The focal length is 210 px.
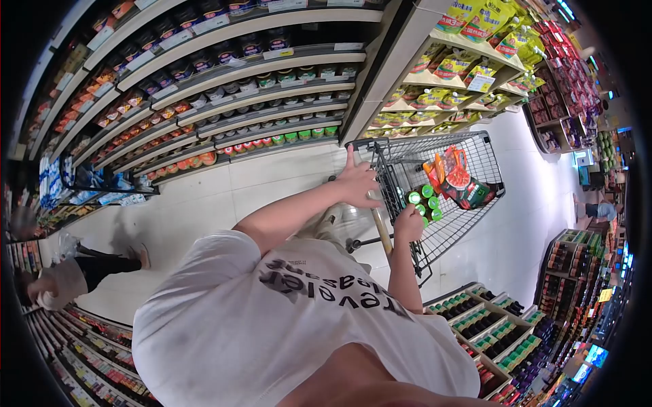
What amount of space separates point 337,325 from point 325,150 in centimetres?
131.8

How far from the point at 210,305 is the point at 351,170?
0.463 metres

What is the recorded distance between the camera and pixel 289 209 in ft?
1.450

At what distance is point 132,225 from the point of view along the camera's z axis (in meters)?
1.336

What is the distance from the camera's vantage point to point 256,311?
0.186m

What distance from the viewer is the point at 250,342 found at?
15.2 cm

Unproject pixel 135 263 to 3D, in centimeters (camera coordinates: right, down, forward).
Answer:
(-215.3, 64.9, 162.1)

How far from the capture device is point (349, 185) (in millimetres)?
523

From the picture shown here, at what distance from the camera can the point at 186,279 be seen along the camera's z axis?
0.591 feet

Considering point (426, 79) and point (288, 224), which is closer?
point (288, 224)

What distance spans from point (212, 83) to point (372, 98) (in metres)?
0.605

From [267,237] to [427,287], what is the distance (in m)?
1.682

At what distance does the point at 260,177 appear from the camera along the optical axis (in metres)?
1.422

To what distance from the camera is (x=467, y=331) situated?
3.156ft

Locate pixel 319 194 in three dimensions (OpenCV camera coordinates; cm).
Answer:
(-0.6, -2.9, 48.9)

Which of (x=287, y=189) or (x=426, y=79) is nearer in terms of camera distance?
(x=426, y=79)

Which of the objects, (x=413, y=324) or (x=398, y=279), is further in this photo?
(x=398, y=279)

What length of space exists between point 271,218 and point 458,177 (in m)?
0.986

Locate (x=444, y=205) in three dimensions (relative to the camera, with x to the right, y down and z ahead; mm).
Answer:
(703, -7, 1060)

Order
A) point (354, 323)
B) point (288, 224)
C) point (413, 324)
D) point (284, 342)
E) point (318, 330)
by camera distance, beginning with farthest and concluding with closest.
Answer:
1. point (288, 224)
2. point (413, 324)
3. point (354, 323)
4. point (318, 330)
5. point (284, 342)

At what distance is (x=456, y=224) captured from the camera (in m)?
0.827

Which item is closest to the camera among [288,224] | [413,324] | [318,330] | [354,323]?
[318,330]

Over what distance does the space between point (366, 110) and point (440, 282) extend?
1.537m
